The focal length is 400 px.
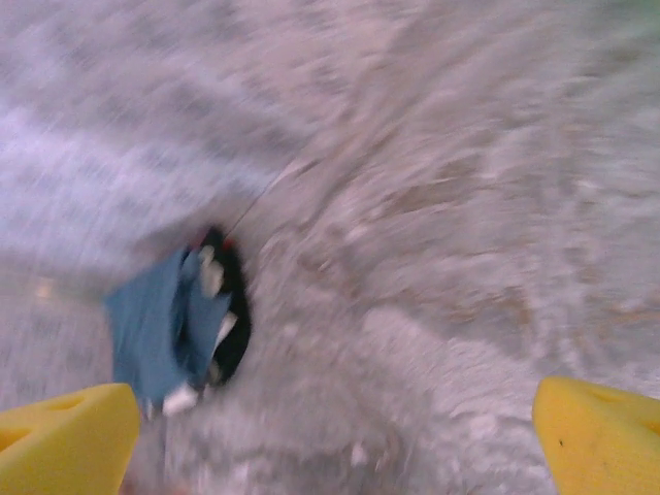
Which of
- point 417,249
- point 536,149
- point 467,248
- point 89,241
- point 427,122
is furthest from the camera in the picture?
point 89,241

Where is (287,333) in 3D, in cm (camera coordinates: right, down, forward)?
(-5.5, 10.7, 50.4)

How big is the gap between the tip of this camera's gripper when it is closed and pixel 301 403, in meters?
0.38

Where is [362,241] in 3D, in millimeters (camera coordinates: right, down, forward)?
(33, -7, 431)

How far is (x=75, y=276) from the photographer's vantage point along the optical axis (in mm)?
786

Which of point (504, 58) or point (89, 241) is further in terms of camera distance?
point (89, 241)

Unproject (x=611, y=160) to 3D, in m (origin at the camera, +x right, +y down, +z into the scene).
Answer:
(0.178, -0.056, 0.254)

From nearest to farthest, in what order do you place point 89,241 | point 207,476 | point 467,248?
point 467,248 < point 207,476 < point 89,241

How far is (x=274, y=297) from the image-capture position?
55.0 cm

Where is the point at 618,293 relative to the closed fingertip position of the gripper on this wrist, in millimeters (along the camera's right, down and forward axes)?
(167, -9, 141)

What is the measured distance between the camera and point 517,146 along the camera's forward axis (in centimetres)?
31.0

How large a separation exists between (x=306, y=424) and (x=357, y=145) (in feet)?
1.05

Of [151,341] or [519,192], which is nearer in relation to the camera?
[519,192]

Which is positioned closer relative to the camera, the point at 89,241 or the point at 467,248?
the point at 467,248

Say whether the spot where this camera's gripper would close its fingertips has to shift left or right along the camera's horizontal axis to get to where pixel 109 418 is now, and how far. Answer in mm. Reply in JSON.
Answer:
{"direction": "left", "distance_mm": 48}

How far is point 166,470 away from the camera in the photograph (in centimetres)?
71.2

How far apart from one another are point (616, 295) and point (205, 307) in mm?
488

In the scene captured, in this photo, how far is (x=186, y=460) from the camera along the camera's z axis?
65.5 centimetres

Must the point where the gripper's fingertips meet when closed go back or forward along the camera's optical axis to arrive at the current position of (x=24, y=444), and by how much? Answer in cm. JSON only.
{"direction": "back", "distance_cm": 2.8}

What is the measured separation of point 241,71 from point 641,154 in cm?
40.7

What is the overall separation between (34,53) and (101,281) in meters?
0.50

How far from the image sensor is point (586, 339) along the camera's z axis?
0.24 meters

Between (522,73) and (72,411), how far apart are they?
361 mm

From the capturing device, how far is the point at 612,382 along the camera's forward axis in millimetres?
227

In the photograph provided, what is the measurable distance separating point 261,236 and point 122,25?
32.0 centimetres

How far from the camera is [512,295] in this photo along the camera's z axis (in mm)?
286

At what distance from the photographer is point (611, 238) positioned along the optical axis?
244 millimetres
